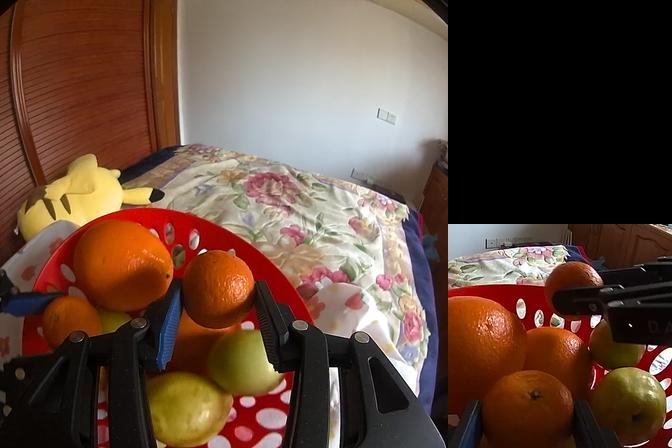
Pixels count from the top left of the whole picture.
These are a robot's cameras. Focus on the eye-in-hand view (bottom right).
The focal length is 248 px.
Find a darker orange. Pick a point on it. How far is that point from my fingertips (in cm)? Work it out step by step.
Where the fingertips would meet: at (529, 407), depth ≈ 13.1 cm
Darker orange: at (571, 278), depth ≈ 16.9 cm
Forward = object depth - fingertip depth = 16.9 - 13.1 = 3.8 cm
Right of the fingertips ≈ 3.0 cm
Down from the fingertips ≈ -8.0 cm
Straight-line distance = sqrt(forward^2 + right^2 + down^2) = sqrt(3.8^2 + 3.0^2 + (-8.0)^2) = 9.4 cm
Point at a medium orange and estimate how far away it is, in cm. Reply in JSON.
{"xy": [527, 414], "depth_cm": 10.1}
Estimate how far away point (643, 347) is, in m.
0.195
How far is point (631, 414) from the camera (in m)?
0.145
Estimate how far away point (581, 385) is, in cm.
18.9
